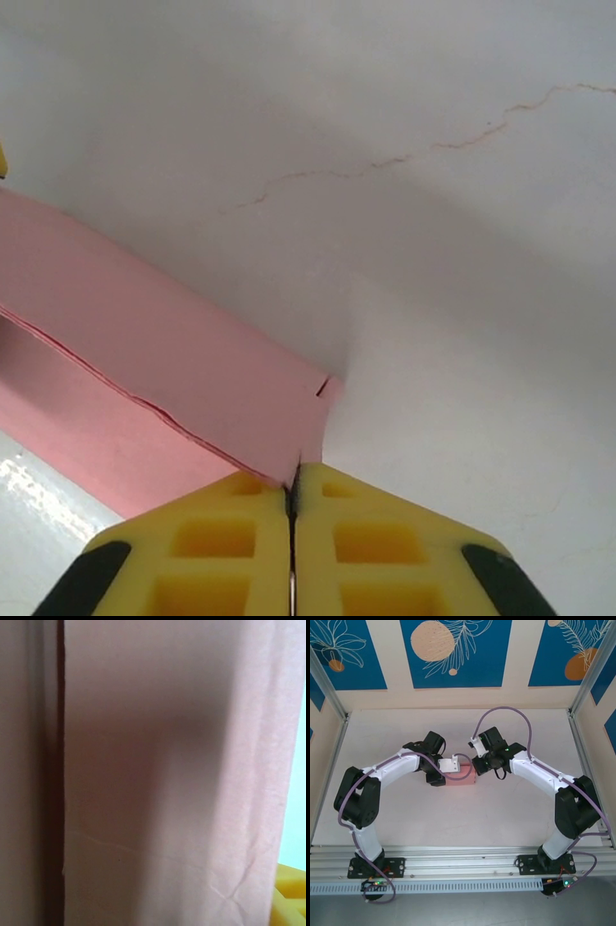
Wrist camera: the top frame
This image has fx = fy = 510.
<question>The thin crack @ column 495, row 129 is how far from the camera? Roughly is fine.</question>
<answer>about 9 in</answer>
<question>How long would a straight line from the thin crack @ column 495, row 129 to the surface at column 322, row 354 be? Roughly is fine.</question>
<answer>about 5 in</answer>
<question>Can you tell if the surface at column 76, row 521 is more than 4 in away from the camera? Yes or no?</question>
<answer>yes</answer>
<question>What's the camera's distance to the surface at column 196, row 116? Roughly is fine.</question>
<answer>about 9 in</answer>
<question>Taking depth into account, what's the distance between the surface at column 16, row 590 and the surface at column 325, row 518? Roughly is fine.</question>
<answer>about 8 in</answer>
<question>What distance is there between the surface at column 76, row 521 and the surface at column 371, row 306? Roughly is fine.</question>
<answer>about 6 in</answer>
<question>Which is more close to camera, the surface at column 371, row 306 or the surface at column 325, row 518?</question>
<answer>the surface at column 325, row 518</answer>
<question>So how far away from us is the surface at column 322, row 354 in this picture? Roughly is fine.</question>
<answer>about 9 in</answer>
